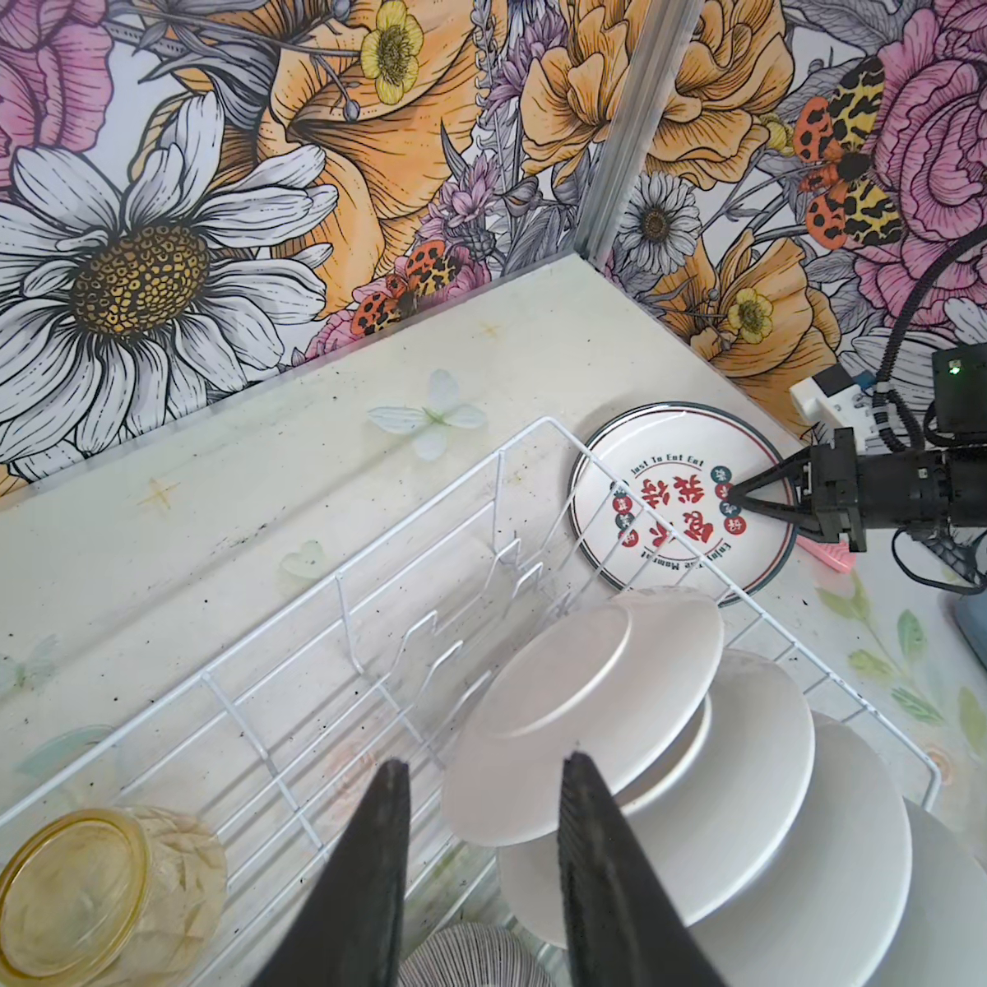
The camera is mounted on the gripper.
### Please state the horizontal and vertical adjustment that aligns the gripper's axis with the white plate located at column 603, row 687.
It's 6.2cm to the right and 13.2cm down.

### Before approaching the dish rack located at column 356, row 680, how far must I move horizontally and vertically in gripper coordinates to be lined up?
Move the gripper 9.4cm to the left and 22.6cm down.

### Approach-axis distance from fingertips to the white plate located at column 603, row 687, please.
14.8cm.

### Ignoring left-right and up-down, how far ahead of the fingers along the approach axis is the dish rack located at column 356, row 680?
24.6cm more.

